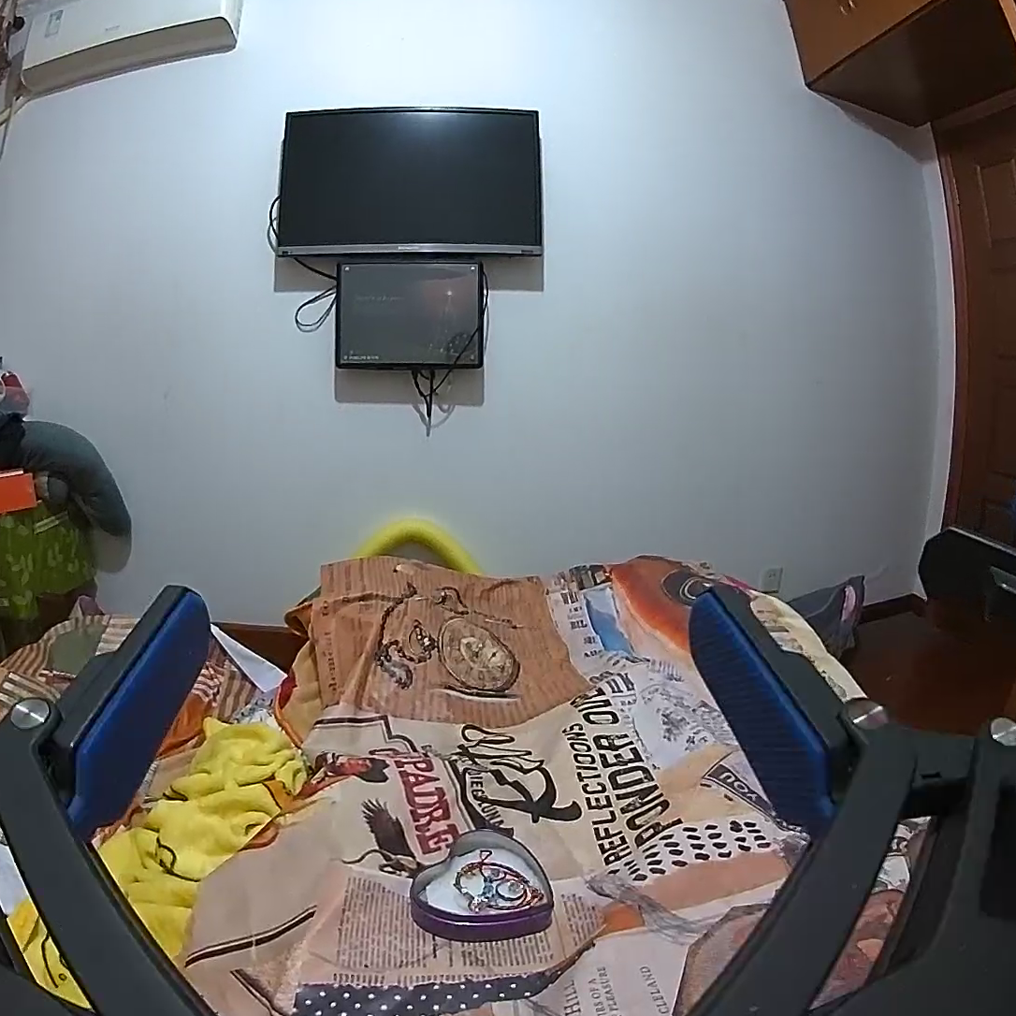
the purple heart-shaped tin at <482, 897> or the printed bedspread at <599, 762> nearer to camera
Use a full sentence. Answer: Of the purple heart-shaped tin at <482, 897> and the printed bedspread at <599, 762>, the camera is closer to the purple heart-shaped tin.
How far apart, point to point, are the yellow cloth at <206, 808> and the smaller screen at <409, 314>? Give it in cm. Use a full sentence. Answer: From the yellow cloth at <206, 808> to the smaller screen at <409, 314> it is 126.9 cm.
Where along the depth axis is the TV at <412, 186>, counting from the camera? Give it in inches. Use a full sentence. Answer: The camera sees the TV at <412, 186> at a depth of 58.1 in.
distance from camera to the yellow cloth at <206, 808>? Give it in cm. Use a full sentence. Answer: In this image, the depth of the yellow cloth at <206, 808> is roughly 44.6 cm.
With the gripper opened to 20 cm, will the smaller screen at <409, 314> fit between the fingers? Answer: no
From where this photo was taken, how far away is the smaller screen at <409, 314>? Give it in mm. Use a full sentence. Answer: From where the picture was taken, the smaller screen at <409, 314> is about 1507 mm away.
